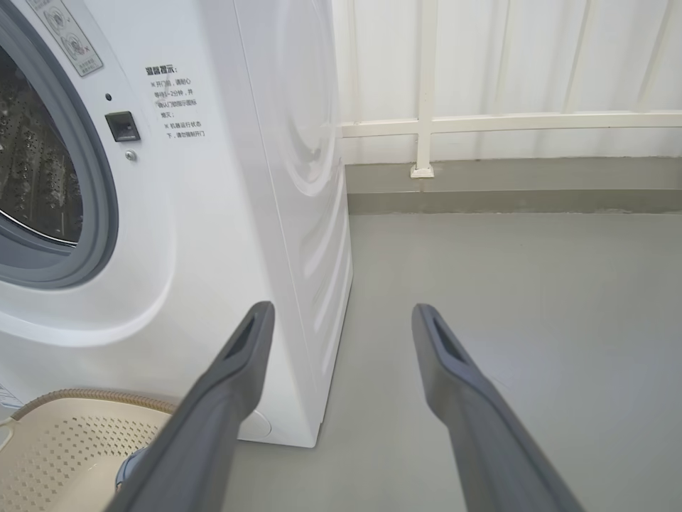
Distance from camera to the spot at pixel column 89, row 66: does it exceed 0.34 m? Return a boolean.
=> false
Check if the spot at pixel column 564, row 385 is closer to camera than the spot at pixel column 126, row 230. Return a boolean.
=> false
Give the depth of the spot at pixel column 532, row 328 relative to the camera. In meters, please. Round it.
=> 0.65
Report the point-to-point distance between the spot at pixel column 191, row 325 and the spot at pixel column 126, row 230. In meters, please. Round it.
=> 0.11
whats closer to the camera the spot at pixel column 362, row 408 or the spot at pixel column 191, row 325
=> spot at pixel column 191, row 325
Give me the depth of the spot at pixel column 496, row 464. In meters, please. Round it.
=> 0.06
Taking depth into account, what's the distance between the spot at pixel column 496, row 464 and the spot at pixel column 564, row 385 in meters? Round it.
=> 0.60
